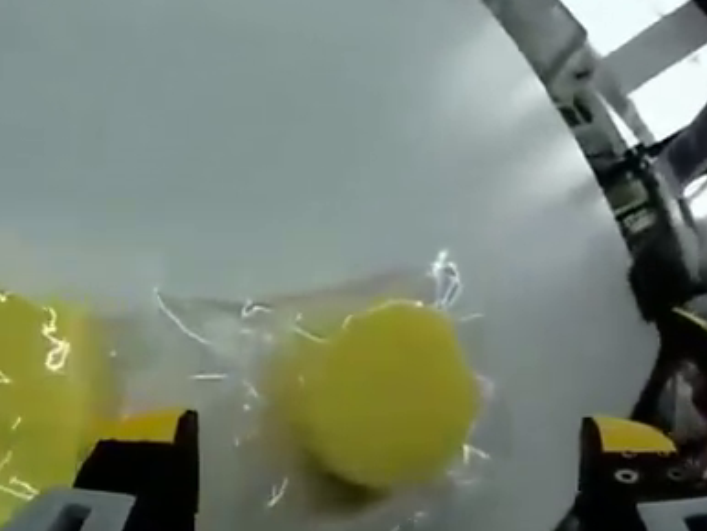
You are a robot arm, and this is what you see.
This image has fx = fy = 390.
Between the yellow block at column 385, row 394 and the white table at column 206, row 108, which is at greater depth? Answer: the white table
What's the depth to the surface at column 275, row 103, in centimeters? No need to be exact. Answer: 21 cm
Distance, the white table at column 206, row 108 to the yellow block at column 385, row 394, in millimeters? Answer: 161 mm
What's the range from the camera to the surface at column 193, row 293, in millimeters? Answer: 147 mm
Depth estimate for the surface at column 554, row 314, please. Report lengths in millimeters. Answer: 311 mm
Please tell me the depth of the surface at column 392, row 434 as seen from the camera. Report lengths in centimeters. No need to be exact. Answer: 13 cm
